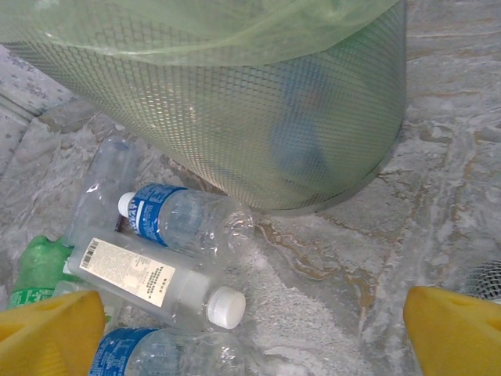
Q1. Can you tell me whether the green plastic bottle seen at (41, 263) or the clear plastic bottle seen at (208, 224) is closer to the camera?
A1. clear plastic bottle

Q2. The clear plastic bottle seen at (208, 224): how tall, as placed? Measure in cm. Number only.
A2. 6.2

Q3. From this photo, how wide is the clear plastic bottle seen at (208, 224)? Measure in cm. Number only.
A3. 5.7

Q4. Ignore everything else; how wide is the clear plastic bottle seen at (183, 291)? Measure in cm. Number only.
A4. 5.5

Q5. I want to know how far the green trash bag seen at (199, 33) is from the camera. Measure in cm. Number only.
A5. 10.3

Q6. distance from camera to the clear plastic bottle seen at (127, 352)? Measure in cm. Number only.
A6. 23.8

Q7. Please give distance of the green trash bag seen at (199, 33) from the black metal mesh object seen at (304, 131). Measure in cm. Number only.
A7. 9.5

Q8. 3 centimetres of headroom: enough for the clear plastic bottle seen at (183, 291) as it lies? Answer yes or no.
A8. no

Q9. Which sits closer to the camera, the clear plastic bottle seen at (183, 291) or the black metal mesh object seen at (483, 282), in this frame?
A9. black metal mesh object

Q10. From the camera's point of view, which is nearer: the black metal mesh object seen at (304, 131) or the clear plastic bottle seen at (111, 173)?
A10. black metal mesh object

